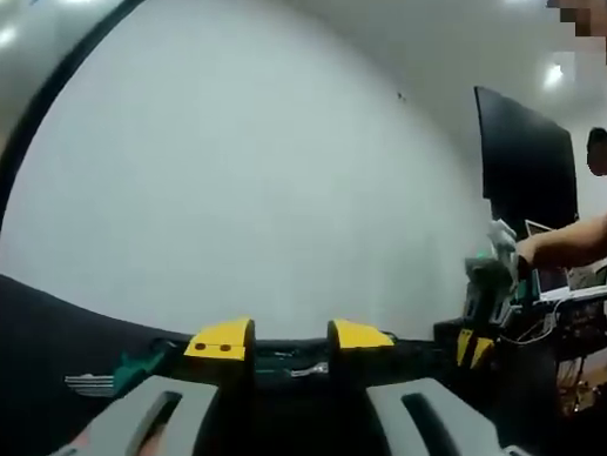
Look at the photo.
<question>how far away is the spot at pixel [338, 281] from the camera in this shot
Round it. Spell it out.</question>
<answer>eighty-four centimetres</answer>
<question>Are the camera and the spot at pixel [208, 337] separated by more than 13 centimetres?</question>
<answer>no</answer>
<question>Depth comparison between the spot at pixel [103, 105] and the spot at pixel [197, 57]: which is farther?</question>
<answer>the spot at pixel [197, 57]</answer>
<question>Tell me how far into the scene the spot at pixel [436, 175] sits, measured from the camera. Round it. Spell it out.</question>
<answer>one hundred forty-four centimetres</answer>
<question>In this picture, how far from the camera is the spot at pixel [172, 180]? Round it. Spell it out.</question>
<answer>fifty-eight centimetres</answer>
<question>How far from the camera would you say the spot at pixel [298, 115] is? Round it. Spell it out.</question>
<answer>eighty-seven centimetres</answer>
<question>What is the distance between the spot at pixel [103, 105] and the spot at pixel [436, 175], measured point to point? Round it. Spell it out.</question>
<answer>one hundred seventy-four centimetres</answer>
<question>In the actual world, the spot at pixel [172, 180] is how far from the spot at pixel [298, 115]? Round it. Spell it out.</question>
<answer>fifty-three centimetres</answer>
